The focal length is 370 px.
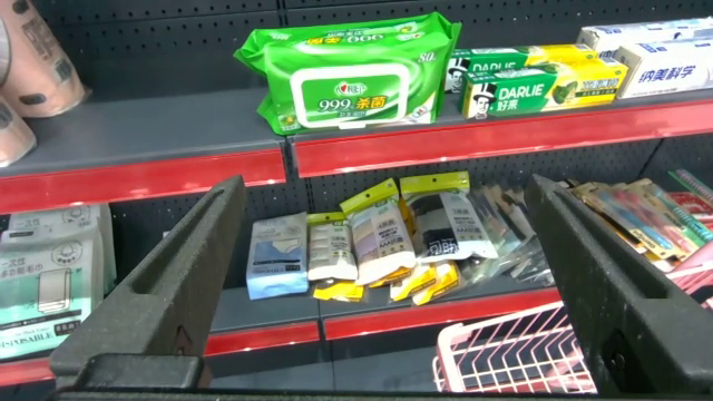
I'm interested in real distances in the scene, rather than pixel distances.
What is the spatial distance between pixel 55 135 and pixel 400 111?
0.405 metres

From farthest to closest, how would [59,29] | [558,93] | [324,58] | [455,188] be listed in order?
[455,188] > [59,29] > [558,93] > [324,58]

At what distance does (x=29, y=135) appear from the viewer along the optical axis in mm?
418

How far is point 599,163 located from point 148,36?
1.029 m

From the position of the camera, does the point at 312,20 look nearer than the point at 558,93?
No

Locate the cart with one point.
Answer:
(502, 351)

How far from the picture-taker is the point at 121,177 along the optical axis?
0.397 meters

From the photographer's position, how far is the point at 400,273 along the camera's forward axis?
2.361ft

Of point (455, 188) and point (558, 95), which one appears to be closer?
point (558, 95)

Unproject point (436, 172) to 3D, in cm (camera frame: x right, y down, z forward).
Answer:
(18.3, -6.9, 86.6)

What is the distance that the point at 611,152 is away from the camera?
921 millimetres

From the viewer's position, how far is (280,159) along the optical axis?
16.23 inches

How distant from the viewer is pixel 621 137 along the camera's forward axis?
0.461m

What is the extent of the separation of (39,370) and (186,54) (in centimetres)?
61.2

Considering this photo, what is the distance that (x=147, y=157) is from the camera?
0.396m

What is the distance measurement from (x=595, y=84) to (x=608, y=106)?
0.140 ft

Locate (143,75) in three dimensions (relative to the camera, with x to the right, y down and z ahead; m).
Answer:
(-0.319, -0.188, 0.545)

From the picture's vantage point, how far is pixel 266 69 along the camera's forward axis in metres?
0.345
